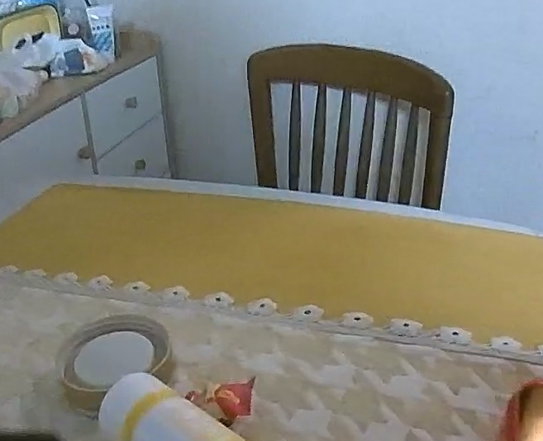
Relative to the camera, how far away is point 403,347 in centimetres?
39.7

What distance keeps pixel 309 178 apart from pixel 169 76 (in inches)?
14.92

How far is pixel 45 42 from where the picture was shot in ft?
3.557

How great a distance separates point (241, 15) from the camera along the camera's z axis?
1.212m

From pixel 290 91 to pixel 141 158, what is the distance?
0.332 metres

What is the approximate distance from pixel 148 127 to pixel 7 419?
0.978 m

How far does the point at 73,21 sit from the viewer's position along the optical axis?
1152 millimetres

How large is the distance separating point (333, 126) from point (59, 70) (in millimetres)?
550

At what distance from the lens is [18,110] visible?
915mm

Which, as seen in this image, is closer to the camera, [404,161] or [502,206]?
[404,161]

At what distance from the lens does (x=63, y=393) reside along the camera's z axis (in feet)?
1.223

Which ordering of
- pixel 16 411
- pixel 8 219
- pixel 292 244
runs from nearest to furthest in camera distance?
pixel 16 411, pixel 292 244, pixel 8 219

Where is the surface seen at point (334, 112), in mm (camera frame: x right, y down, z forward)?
(124, -221, 1234)

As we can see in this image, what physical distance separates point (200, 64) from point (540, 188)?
0.748 meters

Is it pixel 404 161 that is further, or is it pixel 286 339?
pixel 404 161

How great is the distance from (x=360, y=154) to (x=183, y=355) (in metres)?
0.848

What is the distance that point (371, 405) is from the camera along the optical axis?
1.149 feet

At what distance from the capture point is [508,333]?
40.3cm

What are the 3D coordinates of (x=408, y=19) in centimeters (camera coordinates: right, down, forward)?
(25.4, -39.4, 111.9)

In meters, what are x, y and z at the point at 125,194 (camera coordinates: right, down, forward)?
(-0.153, -0.031, 0.637)

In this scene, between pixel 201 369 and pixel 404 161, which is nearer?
pixel 201 369

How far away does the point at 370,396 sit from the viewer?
14.08 inches

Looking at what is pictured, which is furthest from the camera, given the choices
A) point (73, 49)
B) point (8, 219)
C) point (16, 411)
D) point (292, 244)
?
point (73, 49)
